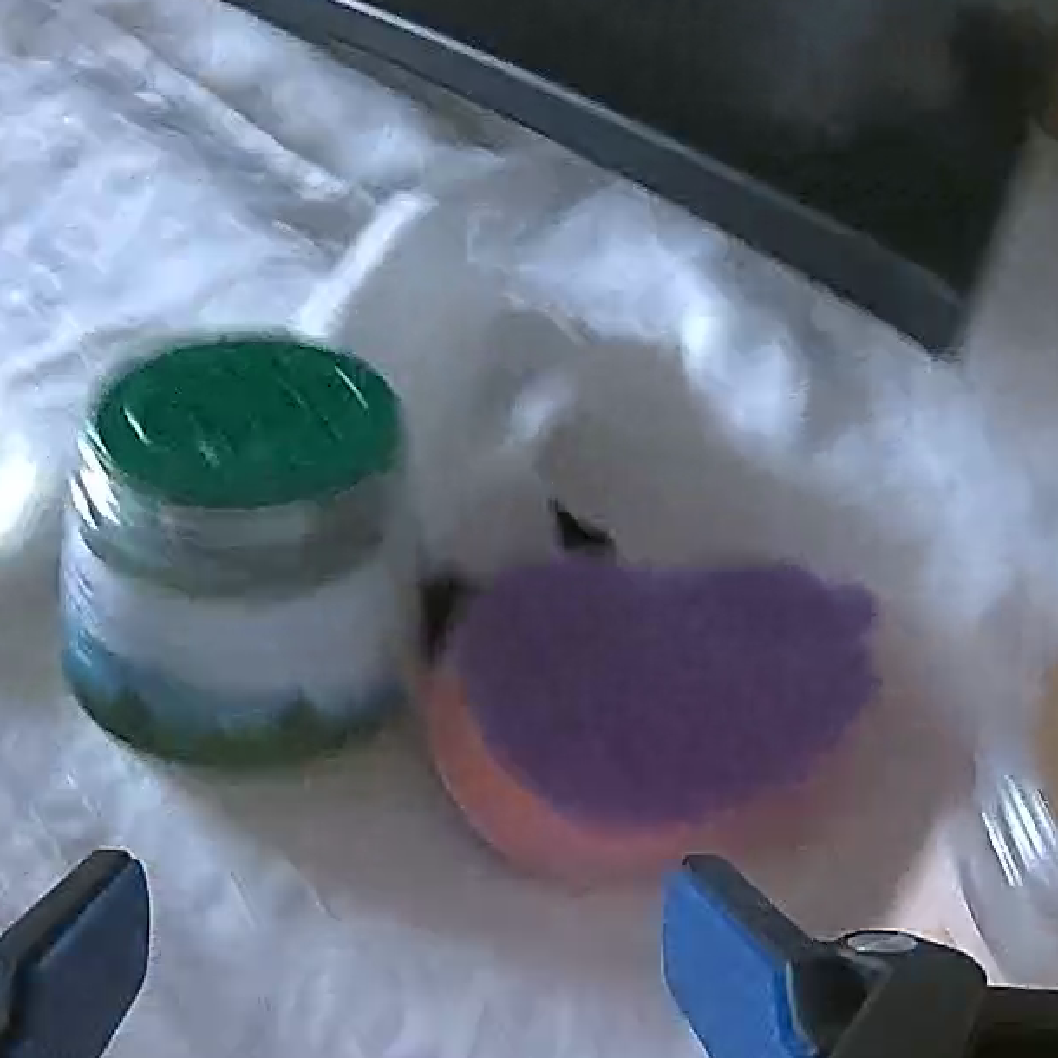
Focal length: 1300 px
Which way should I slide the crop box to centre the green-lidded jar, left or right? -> left
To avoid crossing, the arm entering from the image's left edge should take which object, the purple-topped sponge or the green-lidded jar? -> the green-lidded jar
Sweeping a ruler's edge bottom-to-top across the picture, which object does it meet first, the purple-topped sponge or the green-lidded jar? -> the purple-topped sponge
